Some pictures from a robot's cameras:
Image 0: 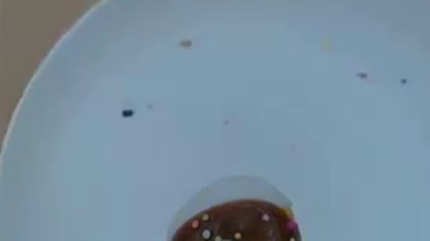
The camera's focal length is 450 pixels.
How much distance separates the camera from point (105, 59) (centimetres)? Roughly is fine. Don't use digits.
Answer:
Sixteen centimetres
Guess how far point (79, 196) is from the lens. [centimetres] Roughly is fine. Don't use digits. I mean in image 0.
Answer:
Sixteen centimetres
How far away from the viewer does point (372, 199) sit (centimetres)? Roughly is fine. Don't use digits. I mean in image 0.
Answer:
Seventeen centimetres
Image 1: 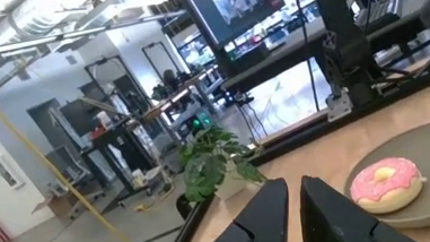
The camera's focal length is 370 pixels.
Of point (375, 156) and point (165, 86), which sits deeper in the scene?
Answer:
Point (165, 86)
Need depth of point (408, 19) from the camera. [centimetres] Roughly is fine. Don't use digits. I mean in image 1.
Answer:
Ninety-one centimetres
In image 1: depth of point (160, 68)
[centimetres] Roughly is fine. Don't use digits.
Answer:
Four hundred sixty-one centimetres
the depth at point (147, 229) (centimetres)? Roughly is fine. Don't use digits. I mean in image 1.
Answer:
Three hundred seven centimetres
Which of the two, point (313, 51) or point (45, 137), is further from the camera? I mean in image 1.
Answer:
Point (45, 137)
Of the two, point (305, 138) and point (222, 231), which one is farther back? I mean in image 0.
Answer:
Point (305, 138)
